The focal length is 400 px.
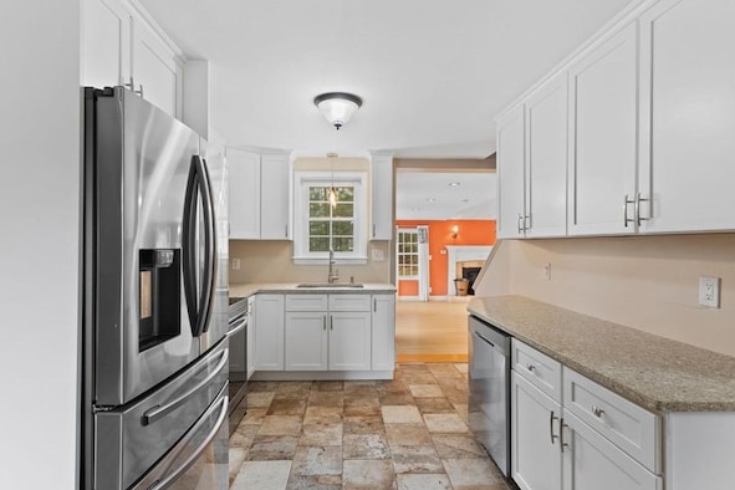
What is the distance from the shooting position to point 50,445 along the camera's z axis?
3.30 ft

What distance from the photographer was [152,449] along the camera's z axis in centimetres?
129

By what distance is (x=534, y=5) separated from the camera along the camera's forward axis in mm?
1734

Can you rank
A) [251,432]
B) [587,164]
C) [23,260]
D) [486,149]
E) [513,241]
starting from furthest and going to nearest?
1. [486,149]
2. [513,241]
3. [251,432]
4. [587,164]
5. [23,260]

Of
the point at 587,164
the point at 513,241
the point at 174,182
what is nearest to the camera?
the point at 174,182

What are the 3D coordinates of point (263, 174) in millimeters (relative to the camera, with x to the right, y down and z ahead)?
(-1148, -768, 4354)

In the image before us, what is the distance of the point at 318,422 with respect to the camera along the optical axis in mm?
3054

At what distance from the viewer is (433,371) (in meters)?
4.34

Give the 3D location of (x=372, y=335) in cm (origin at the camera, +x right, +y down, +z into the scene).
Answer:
(5, 90, 398)

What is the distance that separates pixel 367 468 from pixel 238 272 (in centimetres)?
285

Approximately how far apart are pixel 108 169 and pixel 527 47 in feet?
6.61

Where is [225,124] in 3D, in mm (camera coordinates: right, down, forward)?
(-1219, -1029, 3408)

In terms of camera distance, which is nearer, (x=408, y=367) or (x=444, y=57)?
(x=444, y=57)

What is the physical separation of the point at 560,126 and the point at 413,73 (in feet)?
2.92

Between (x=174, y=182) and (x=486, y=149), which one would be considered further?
(x=486, y=149)

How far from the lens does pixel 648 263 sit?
2.04 metres

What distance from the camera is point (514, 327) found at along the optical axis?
211cm

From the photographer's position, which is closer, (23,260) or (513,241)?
(23,260)

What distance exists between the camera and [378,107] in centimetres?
299

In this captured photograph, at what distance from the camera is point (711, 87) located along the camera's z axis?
4.50 feet

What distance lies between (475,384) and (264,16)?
7.96 feet

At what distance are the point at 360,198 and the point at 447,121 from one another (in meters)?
1.76

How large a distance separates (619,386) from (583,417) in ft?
0.98
